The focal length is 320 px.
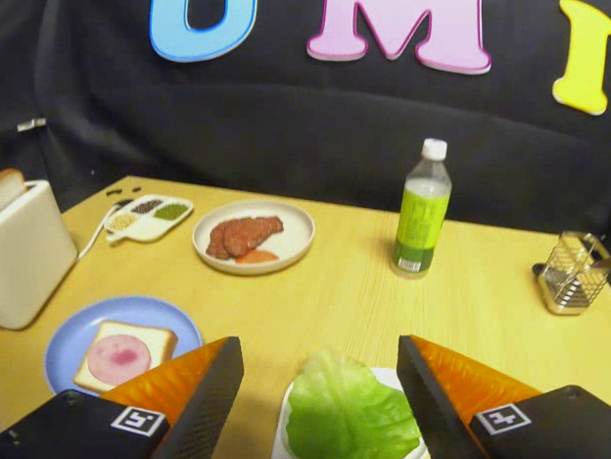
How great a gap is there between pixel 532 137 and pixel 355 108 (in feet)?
1.24

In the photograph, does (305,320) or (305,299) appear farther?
(305,299)

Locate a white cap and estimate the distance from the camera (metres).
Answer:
(435, 150), 0.354 metres

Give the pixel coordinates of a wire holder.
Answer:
[570, 274]

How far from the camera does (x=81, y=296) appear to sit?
39.3 centimetres

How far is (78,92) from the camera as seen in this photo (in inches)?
28.71

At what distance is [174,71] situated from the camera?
2.069ft

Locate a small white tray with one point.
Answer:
[280,450]

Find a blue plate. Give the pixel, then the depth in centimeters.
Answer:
(83, 331), 31.1 centimeters

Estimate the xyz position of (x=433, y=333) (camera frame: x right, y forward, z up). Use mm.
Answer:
(152, 349, -147)

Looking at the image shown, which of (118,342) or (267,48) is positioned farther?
(267,48)

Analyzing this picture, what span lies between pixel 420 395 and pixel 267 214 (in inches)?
20.93

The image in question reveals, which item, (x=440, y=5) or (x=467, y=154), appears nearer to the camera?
(x=440, y=5)

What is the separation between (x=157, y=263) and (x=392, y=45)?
23.86 inches

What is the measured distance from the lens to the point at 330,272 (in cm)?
47.2

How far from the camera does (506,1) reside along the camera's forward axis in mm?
362

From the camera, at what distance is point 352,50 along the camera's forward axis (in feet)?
1.70

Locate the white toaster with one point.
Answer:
(10, 257)

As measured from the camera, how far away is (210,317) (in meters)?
0.38

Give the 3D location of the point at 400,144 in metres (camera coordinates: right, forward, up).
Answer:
(0.191, 0.606, 0.195)

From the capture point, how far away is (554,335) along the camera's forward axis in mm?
309

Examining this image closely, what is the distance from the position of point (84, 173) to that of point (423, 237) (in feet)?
3.46

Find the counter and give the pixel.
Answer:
[338, 301]
